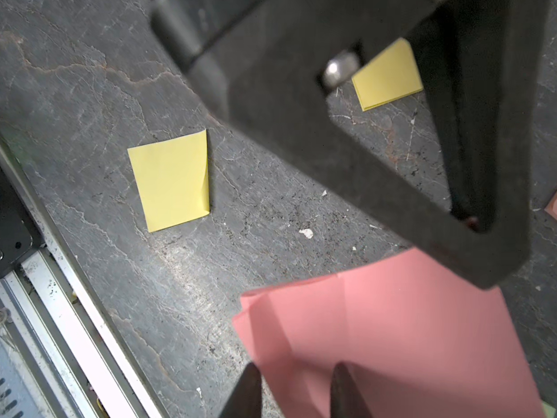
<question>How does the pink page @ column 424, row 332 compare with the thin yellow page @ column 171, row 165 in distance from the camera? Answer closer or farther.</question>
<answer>closer</answer>
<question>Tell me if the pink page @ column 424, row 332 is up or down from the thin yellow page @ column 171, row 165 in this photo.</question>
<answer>down</answer>
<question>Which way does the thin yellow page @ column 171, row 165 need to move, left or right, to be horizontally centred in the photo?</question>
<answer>right</answer>
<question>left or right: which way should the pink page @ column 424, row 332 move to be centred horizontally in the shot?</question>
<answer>left</answer>
